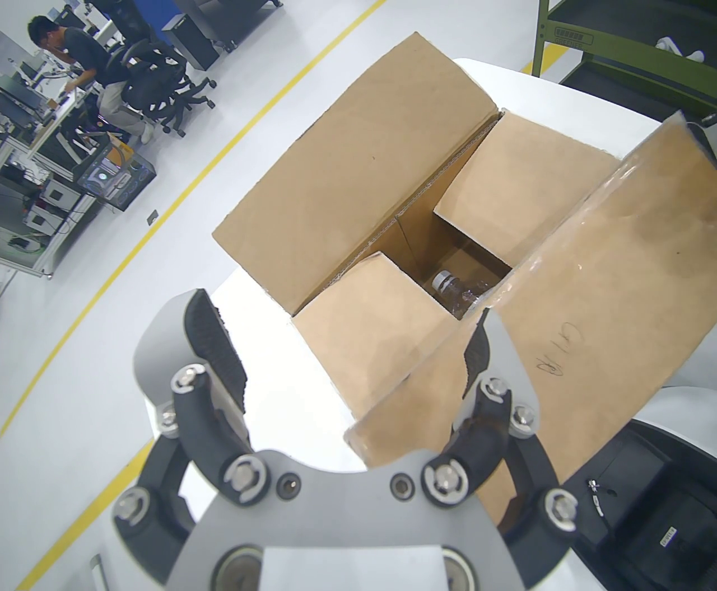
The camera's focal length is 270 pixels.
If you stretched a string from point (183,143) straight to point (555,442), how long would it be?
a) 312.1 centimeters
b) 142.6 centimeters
a) 312.1 centimeters
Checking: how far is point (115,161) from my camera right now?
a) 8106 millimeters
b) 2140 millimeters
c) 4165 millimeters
b) 2140 millimeters
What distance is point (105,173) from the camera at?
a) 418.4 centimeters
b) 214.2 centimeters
b) 214.2 centimeters
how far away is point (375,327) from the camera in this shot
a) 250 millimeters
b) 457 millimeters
a) 250 millimeters
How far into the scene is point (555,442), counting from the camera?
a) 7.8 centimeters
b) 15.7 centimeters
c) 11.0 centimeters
b) 15.7 centimeters
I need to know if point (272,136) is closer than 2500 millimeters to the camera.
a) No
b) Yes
b) Yes
